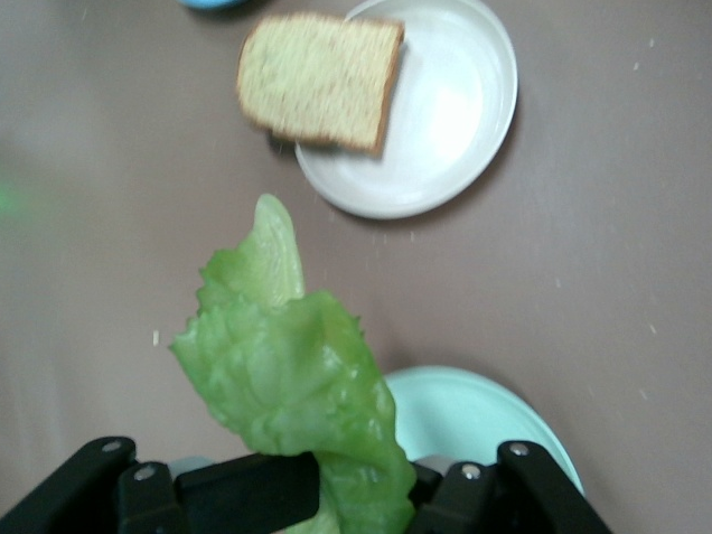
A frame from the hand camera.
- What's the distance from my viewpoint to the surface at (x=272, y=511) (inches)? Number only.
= 3.5
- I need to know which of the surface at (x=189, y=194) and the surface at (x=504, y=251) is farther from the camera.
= surface at (x=189, y=194)
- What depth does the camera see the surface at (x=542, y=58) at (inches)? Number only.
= 13.7
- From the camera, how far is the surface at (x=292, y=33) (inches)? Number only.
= 15.1
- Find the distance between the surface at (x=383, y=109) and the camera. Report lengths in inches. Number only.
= 14.8
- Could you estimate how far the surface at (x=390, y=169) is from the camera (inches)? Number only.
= 15.2
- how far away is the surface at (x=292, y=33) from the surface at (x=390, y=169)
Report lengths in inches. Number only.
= 5.9
